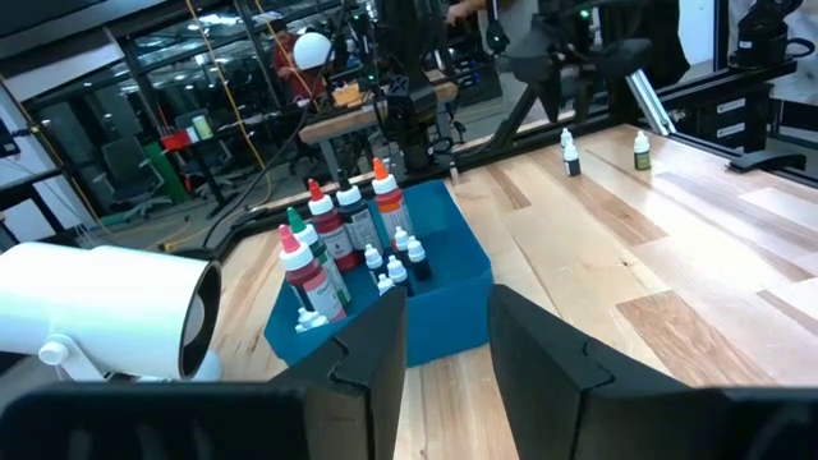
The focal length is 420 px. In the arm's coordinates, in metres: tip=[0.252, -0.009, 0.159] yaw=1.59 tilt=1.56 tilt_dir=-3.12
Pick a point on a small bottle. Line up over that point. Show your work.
Small bottle: at (422, 270)
Spot straight below the gripper: below the picture
Gap right in the picture ≈ -0.039 m
Gap up in the picture ≈ 0.310 m
Picture right, in the arm's axes = (cos(yaw), sin(yaw)) = (cos(1.59), sin(1.59)) = (-0.019, 1.000)
Picture up, in the arm's axes = (-sin(yaw), cos(yaw)) = (-1.000, -0.019)
Move = gap right × picture right + gap up × picture up = -0.039 × (-0.019, 1.000) + 0.310 × (-1.000, -0.019) = (-0.309, -0.045) m
Target = tip + move = (0.252, -0.009) + (-0.309, -0.045) = (-0.057, -0.054) m
Length of the move = √((-0.309)² + (-0.045)²) = 0.312 m
Lined up to begin with (within 0.02 m)? 0.312 ≥ 0.02, so no
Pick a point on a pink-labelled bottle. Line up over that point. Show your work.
Pink-labelled bottle: at (308, 279)
Spot straight below the gripper: below the picture
Gap right in the picture ≈ -0.131 m
Gap up in the picture ≈ 0.237 m
Picture right, in the arm's axes = (cos(yaw), sin(yaw)) = (cos(1.59), sin(1.59)) = (-0.019, 1.000)
Picture up, in the arm's axes = (-sin(yaw), cos(yaw)) = (-1.000, -0.019)
Move = gap right × picture right + gap up × picture up = -0.131 × (-0.019, 1.000) + 0.237 × (-1.000, -0.019) = (-0.235, -0.136) m
Target = tip + move = (0.252, -0.009) + (-0.235, -0.136) = (0.017, -0.145) m
Length of the move = √((-0.235)² + (-0.136)²) = 0.272 m
Lined up to begin with (within 0.02 m)? 0.272 ≥ 0.02, so no
